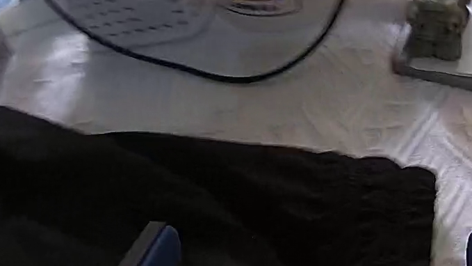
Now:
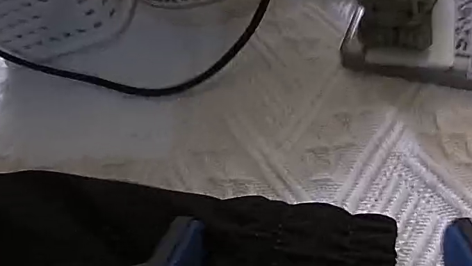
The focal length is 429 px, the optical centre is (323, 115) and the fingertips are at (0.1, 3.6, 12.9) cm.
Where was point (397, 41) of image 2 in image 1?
[434, 53]
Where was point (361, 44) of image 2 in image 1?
[407, 54]
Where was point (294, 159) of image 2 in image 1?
[354, 135]
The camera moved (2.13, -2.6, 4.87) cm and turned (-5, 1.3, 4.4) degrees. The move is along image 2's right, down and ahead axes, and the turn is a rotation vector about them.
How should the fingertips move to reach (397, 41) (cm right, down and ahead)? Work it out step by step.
Same point in image 1: (434, 53)
Lens distortion: small
Corrected for the turn = (434, 53) rotated by (5, -1.3, -4.4) degrees = (419, 7)
Disparity in y = 7 - 41 = -34 px
Pixels from centre = 7 - 115 = -108 px
Depth = (focal length * move down - pixels from centre * move ahead) / disparity = (429 * (-2.6) - (-108) * 4.87) / (-34) = (-1115.4 - (-525.96)) / (-34) = -589.44 / (-34) = 17.3 cm
Right of the camera = (x - centre x) * depth / focal length = (397 - 323) * 17.3 / 429 = 3.0 cm
Down from the camera = (y - centre y) * depth / focal length = (41 - 115) * 17.3 / 429 = -3.0 cm
Offset = (right, down, depth) - fingertips = (3.0, -3.0, 17.3) - (0.1, 3.6, 12.9) = (2.9, -6.6, 4.4) cm
Would closing now pinch that exact spot? no
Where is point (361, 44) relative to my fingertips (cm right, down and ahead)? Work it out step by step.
Same point in image 1: (407, 54)
Lens distortion: small
Corrected for the turn = (407, 54) rotated by (5, -1.3, -4.4) degrees = (392, 10)
Disparity in y = 10 - 44 = -34 px
Pixels from centre = 10 - 115 = -105 px
Depth = (focal length * move down - pixels from centre * move ahead) / disparity = (429 * (-2.6) - (-105) * 4.87) / (-34) = (-1115.4 - (-511.35)) / (-34) = -604.05 / (-34) = 17.8 cm
Right of the camera = (x - centre x) * depth / focal length = (361 - 323) * 17.8 / 429 = 1.6 cm
Down from the camera = (y - centre y) * depth / focal length = (44 - 115) * 17.8 / 429 = -2.9 cm
Offset = (right, down, depth) - fingertips = (1.6, -2.9, 17.8) - (0.1, 3.6, 12.9) = (1.5, -6.5, 4.9) cm
Would closing now pinch that exact spot? no
